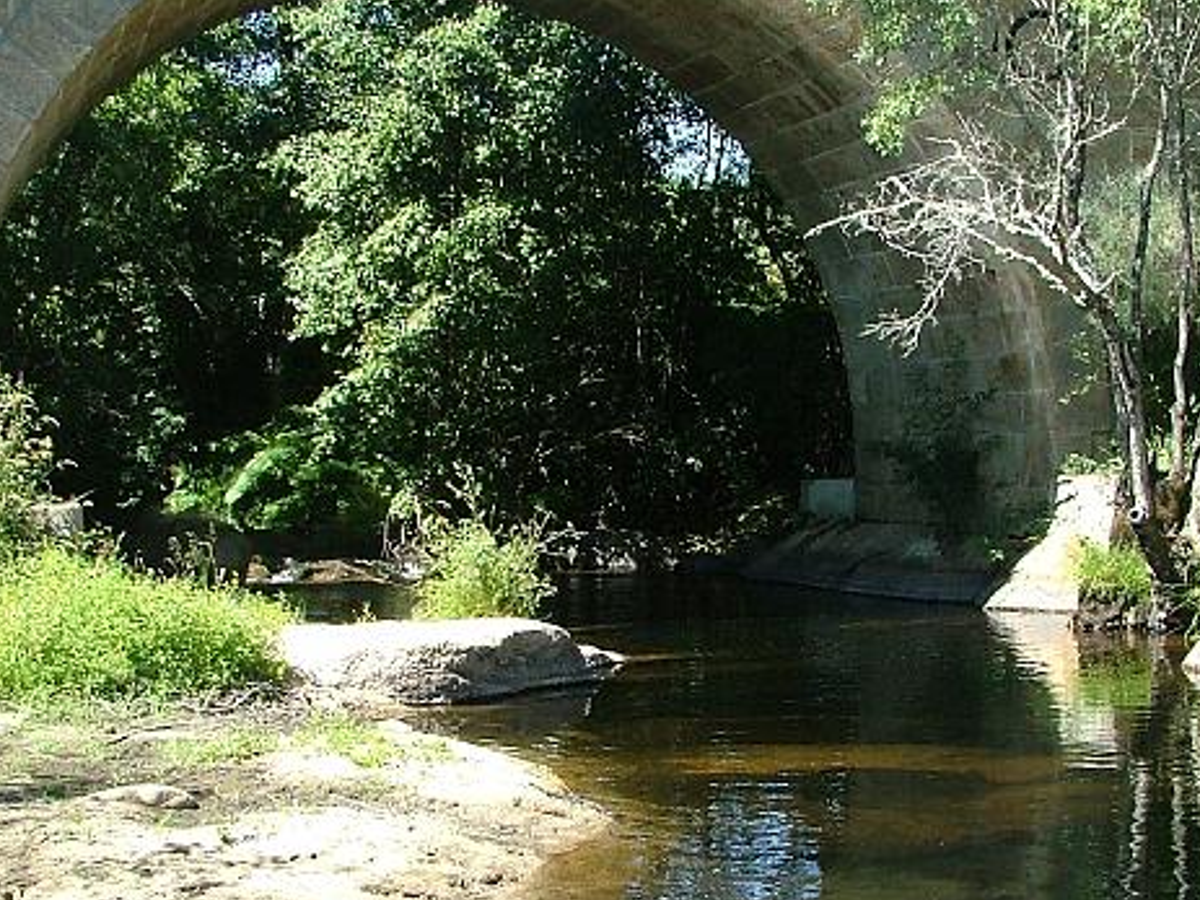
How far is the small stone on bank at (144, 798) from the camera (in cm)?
654.7
